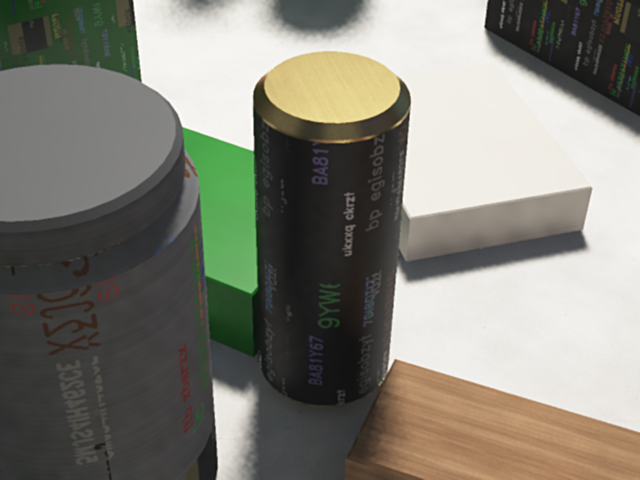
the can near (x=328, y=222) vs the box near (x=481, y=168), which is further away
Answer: the box
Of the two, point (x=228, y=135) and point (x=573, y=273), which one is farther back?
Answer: point (x=228, y=135)
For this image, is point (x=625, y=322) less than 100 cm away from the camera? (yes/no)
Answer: yes
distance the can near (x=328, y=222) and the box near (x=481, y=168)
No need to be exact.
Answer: 17 cm
